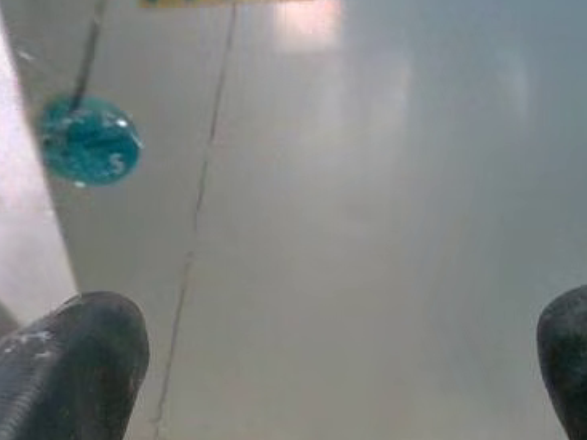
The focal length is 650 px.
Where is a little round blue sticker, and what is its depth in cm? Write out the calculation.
Location: (90, 141)
Endpoints: (91, 98), (91, 186)
Apparent span = 186 - 98 = 88 px
Actual span ≈ 6.4 cm
Depth = focal length · actual span / apparent span = 650 · 6.4 / 88 = 47.3 cm
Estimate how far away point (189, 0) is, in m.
0.40
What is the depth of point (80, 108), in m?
0.45
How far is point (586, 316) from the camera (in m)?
0.09
